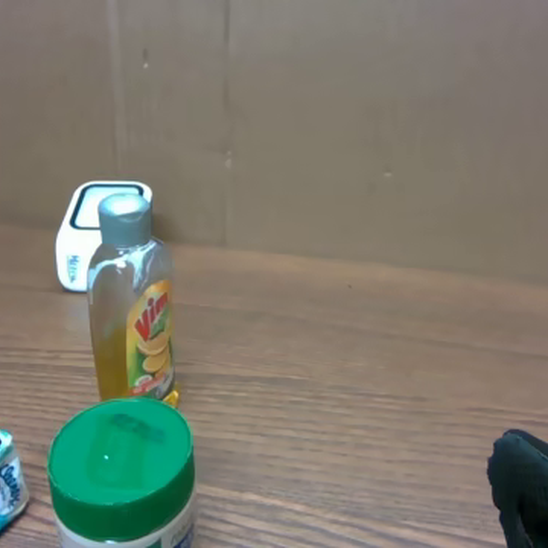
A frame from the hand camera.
the green-lidded jar position wrt fingertips	left 0.06 m, then down 0.10 m, then forward 0.09 m
L/R of the bottle @ x=130, y=268 w.r.t. gripper	left
the bottle @ x=130, y=268 forward separation from the gripper tips along the tool axis	0.20 m
